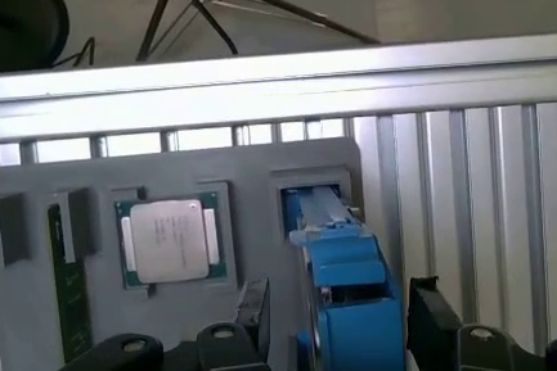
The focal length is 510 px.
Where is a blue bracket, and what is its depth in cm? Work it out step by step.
Pixel: (358, 298)
Opposite edges: (315, 303), (398, 285)
Apparent span = sqrt((398 - 315)^2 + (303 - 285)^2) = 85 px
Actual span ≈ 2.2 cm
Distance = focal length * actual span / apparent span = 510 * 2.2 / 85 = 13.2 cm
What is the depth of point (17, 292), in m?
0.279
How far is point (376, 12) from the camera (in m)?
1.128
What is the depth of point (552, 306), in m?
0.291
